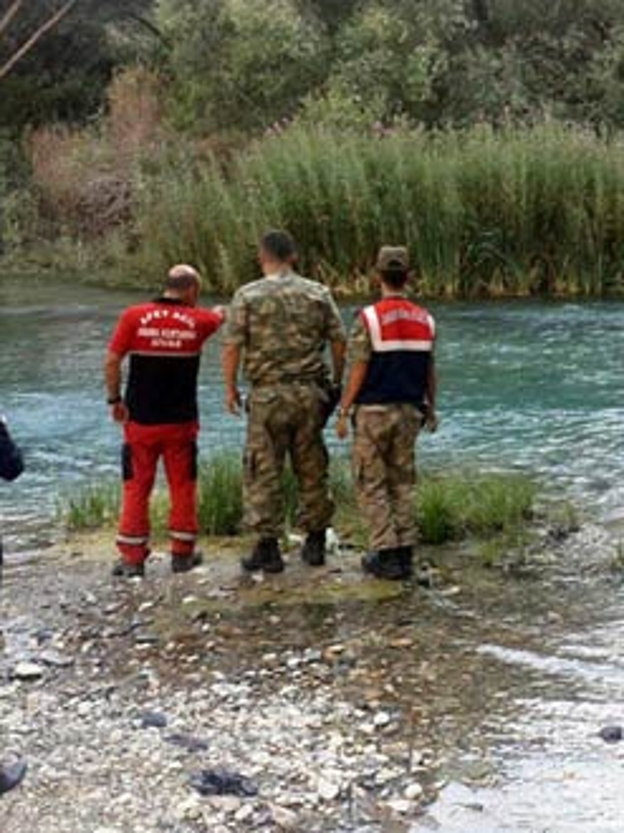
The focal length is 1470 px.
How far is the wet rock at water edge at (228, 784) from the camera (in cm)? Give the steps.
Edge pixels: (190, 782), (256, 785)
Physical size: about 24.9 cm
Apparent size = sqrt((256 - 190)^2 + (785 - 782)^2) = 66 px
Depth = focal length * physical size / apparent size = 1470 * 24.9 / 66 = 554.6 cm
